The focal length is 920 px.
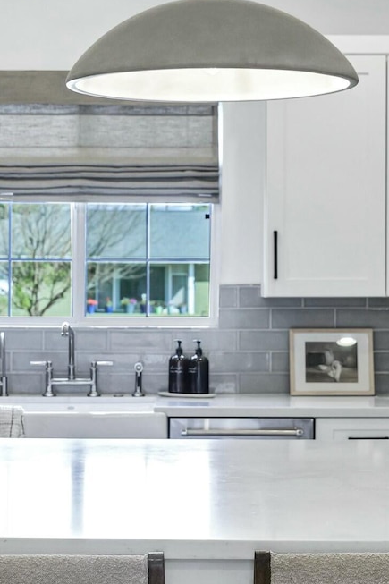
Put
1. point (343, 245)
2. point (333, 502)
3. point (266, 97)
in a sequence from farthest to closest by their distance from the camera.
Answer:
1. point (343, 245)
2. point (266, 97)
3. point (333, 502)

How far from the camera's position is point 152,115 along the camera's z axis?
4.59 m

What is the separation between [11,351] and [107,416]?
0.94m

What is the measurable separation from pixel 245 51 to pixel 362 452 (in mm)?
1322

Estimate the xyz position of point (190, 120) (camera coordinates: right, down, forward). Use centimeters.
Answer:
(-2, -85, 459)

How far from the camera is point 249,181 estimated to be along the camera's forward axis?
4601 mm

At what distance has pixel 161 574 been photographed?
169 centimetres

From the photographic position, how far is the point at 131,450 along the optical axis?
2746 millimetres

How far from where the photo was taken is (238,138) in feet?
15.1

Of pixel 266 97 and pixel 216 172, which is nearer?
pixel 266 97

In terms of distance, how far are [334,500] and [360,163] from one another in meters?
2.38

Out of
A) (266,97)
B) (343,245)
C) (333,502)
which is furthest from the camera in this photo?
(343,245)

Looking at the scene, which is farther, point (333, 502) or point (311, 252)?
point (311, 252)

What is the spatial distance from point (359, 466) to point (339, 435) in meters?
1.46

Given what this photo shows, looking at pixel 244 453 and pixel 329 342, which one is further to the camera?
pixel 329 342

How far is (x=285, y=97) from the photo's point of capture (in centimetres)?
242

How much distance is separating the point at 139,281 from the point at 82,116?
87cm

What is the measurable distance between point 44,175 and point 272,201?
1.18 m

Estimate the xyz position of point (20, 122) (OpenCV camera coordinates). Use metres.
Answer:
(-0.86, -0.84, 4.59)

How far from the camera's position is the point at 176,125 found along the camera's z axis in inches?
181

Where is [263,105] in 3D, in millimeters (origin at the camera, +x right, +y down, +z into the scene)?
(337, -910, 4549)

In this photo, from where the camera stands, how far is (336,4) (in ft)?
15.1

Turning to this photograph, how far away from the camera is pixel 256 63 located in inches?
75.1
